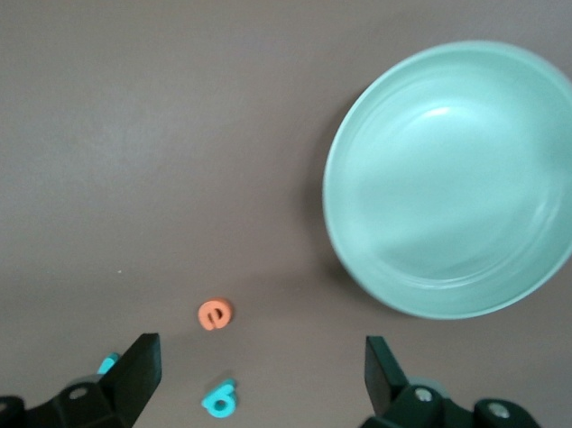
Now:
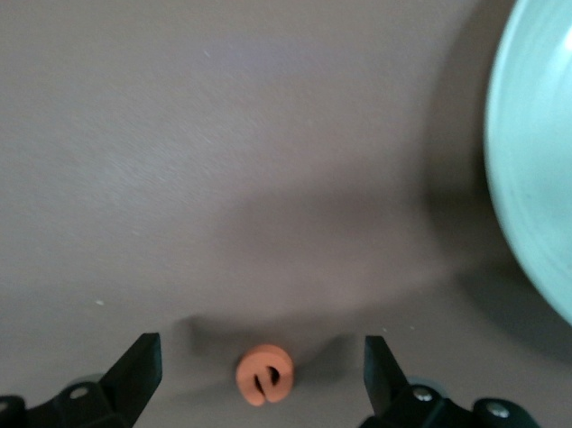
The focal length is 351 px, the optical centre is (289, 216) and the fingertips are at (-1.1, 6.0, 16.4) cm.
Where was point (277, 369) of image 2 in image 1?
[221, 310]
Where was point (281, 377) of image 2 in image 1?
[223, 314]
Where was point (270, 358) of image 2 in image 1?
[217, 303]
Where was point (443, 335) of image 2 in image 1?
[315, 294]
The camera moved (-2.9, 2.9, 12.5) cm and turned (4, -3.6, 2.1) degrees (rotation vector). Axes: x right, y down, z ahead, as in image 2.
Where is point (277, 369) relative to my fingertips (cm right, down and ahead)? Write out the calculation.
Same point in image 1: (221, 310)
Lens distortion: small
With the camera's turn undone = (221, 310) rotated by (-4, 3.6, -2.1) degrees = (246, 338)
Disparity in x = 246 − 277 = -31 px
Pixels from centre = 246 − 289 = -43 px
Depth = (focal length × move right − pixels from centre × move ahead) ÷ disparity = (351 × (-2.9) − (-43) × 12.5) ÷ (-31) = (-1017.9 − (-537.5)) ÷ (-31) = -480.4 ÷ (-31) = 15.5 cm
Right of the camera = (x − centre x) × depth ÷ focal length = (277 − 289) × 15.5 ÷ 351 = -0.5 cm
Down from the camera = (y − centre y) × depth ÷ focal length = (369 − 216) × 15.5 ÷ 351 = 6.8 cm
Offset = (right, down, depth) − fingertips = (-0.5, 6.8, 15.5) − (-1.1, 6.0, 16.4) = (0.6, 0.8, -0.9) cm
Between the fingers? yes
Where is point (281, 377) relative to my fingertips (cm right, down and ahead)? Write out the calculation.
Same point in image 1: (223, 314)
Lens distortion: small
With the camera's turn undone = (223, 314) rotated by (-4, 3.6, -2.1) degrees = (248, 342)
Disparity in y = 342 − 377 = -35 px
Pixels from centre = 342 − 216 = 126 px
Depth = (focal length × move down − pixels from centre × move ahead) ÷ disparity = (351 × 2.9 − 126 × 12.5) ÷ (-35) = (1017.9 − 1575) ÷ (-35) = -557.1 ÷ (-35) = 15.9 cm
Right of the camera = (x − centre x) × depth ÷ focal length = (281 − 289) × 15.9 ÷ 351 = -0.4 cm
Down from the camera = (y − centre y) × depth ÷ focal length = (377 − 216) × 15.9 ÷ 351 = 7.3 cm
Offset = (right, down, depth) − fingertips = (-0.4, 7.3, 15.9) − (-1.1, 6.0, 16.4) = (0.7, 1.3, -0.5) cm
Between the fingers? maybe
